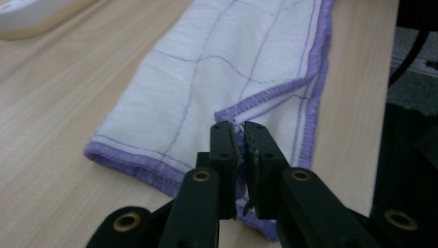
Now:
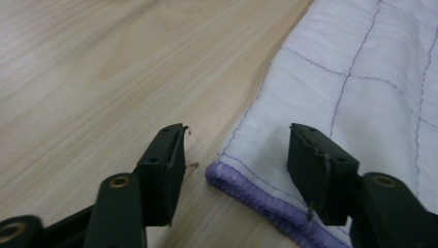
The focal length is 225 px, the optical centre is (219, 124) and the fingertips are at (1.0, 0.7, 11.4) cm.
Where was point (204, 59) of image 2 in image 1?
[96, 74]
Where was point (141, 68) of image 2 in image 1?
[42, 91]
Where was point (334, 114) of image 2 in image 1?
[190, 91]
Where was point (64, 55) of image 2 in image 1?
out of view
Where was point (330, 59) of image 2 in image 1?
[187, 51]
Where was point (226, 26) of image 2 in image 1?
[117, 45]
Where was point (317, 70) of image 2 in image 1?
[178, 62]
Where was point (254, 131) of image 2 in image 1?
[120, 112]
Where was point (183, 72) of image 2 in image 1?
[78, 87]
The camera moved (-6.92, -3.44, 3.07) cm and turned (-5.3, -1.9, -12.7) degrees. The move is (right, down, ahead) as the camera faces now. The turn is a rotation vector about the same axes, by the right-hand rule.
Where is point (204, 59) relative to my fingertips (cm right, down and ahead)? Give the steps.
Same point in image 1: (96, 74)
Lens distortion: small
With the camera's turn undone = (96, 74) rotated by (5.3, 1.9, 12.7) degrees = (118, 27)
Disparity in x = 118 − 204 = -86 px
Pixels from centre = 118 − 219 = -101 px
Depth = (focal length × move right − pixels from centre × move ahead) ÷ disparity = (225 × (-6.92) − (-101) × 3.07) ÷ (-86) = (-1557 − (-310.07)) ÷ (-86) = -1246.93 ÷ (-86) = 14.5 cm
Right of the camera = (x − centre x) × depth ÷ focal length = (204 − 219) × 14.5 ÷ 225 = -1.0 cm
Down from the camera = (y − centre y) × depth ÷ focal length = (59 − 124) × 14.5 ÷ 225 = -4.2 cm
From the fingertips = (right, down, depth) − fingertips = (-1.0, -4.2, 14.5) − (1.0, 0.7, 11.4) = (-2.0, -4.9, 3.1) cm
Would closing now pinch that exact spot? no
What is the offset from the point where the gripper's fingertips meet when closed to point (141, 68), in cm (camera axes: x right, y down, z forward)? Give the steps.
Same point in image 1: (42, 91)
Lens distortion: small
With the camera's turn undone = (42, 91) rotated by (5.3, 1.9, 12.7) degrees = (63, 33)
Disparity in x = 63 − 141 = -78 px
Pixels from centre = 63 − 219 = -156 px
Depth = (focal length × move right − pixels from centre × move ahead) ÷ disparity = (225 × (-6.92) − (-156) × 3.07) ÷ (-78) = (-1557 − (-478.92)) ÷ (-78) = -1078.08 ÷ (-78) = 13.8 cm
Right of the camera = (x − centre x) × depth ÷ focal length = (141 − 219) × 13.8 ÷ 225 = -4.8 cm
Down from the camera = (y − centre y) × depth ÷ focal length = (68 − 124) × 13.8 ÷ 225 = -3.4 cm
From the fingertips = (right, down, depth) − fingertips = (-4.8, -3.4, 13.8) − (1.0, 0.7, 11.4) = (-5.8, -4.1, 2.4) cm
Would closing now pinch that exact spot? no
